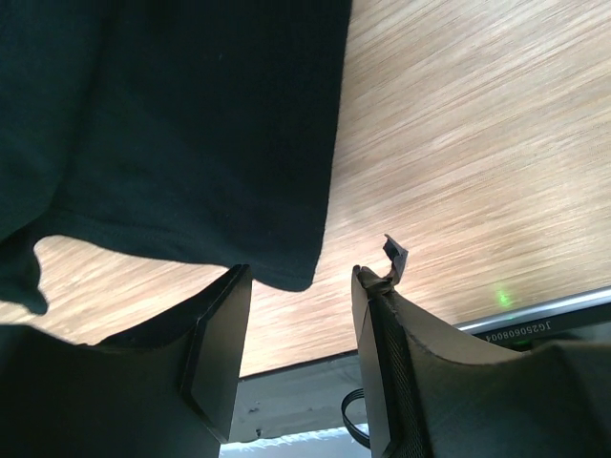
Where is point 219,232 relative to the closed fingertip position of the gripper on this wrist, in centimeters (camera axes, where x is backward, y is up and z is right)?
(-1.8, 1.6, -3.6)

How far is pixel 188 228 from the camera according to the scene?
0.552 ft

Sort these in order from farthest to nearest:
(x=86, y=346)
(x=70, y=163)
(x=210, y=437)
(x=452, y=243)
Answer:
(x=452, y=243)
(x=70, y=163)
(x=210, y=437)
(x=86, y=346)

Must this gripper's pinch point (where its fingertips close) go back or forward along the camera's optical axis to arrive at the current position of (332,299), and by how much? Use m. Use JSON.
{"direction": "forward", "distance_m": 0.056}

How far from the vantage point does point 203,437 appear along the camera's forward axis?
86mm

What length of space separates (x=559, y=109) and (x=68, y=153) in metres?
0.178

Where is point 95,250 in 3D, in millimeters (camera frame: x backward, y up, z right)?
(-190, -11, -108)

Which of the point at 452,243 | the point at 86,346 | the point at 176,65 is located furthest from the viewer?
the point at 452,243

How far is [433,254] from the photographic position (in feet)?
0.576

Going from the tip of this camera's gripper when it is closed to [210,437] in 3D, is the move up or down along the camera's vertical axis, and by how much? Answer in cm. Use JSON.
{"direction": "down", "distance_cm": 3.4}

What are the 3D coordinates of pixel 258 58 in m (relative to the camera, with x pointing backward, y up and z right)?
(-0.116, 0.053, -0.015)

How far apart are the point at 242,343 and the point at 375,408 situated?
0.051 m

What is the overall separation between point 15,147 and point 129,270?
8.7 centimetres

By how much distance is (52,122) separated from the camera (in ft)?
0.425

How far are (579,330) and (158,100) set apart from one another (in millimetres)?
232

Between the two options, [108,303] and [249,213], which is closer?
[249,213]

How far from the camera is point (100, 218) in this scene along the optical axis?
0.546ft

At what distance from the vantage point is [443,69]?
0.117m

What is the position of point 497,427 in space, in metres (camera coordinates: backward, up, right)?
(-0.045, -0.024, 0.023)

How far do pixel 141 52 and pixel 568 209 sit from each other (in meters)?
0.170

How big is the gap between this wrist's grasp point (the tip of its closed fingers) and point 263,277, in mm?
47

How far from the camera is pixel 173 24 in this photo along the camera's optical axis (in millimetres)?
111

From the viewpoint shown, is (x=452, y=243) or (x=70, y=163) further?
(x=452, y=243)

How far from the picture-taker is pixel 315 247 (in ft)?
0.570

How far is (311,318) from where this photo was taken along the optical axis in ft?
0.722

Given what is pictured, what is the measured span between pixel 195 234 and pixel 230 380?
7.7 cm

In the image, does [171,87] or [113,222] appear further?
[113,222]
